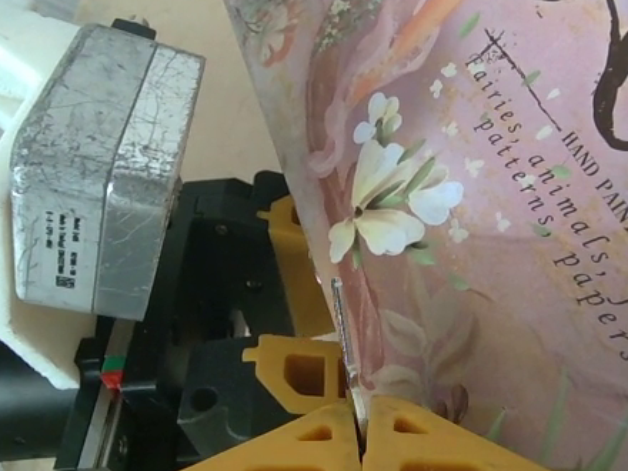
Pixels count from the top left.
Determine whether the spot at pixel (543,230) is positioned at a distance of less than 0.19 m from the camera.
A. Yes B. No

A. Yes

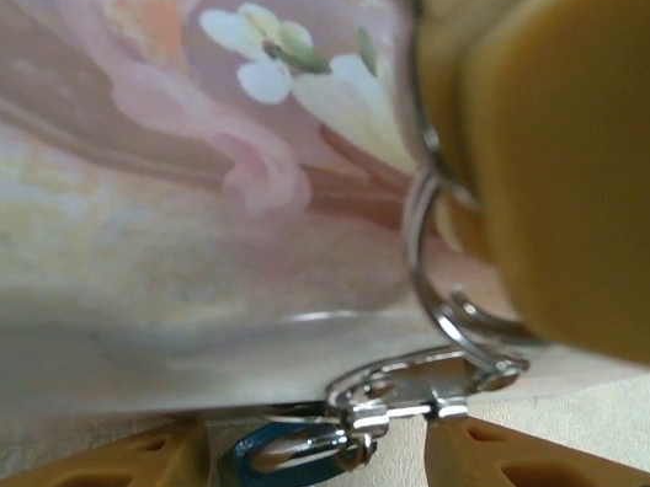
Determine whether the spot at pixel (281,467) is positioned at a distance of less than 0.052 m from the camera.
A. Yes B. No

B. No

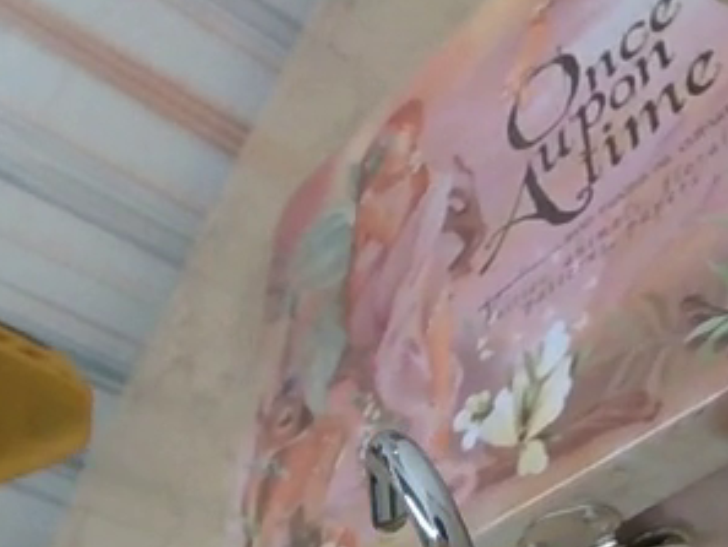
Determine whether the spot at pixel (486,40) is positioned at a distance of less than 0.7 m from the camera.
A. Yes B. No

A. Yes

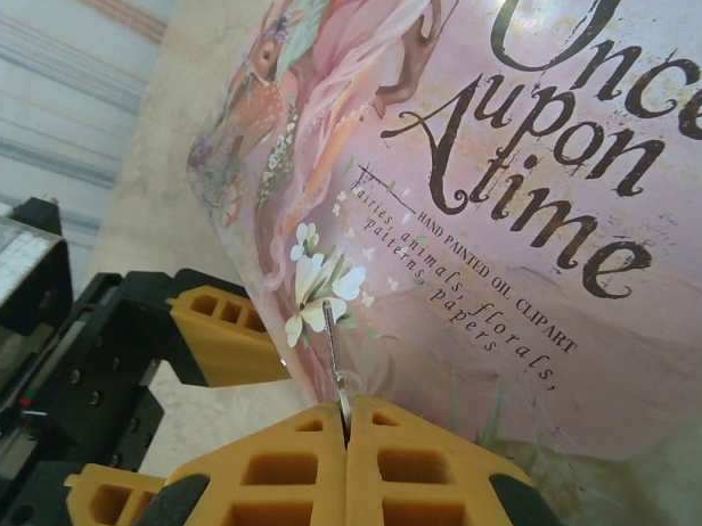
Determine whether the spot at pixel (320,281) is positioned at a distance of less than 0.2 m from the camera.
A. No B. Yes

B. Yes

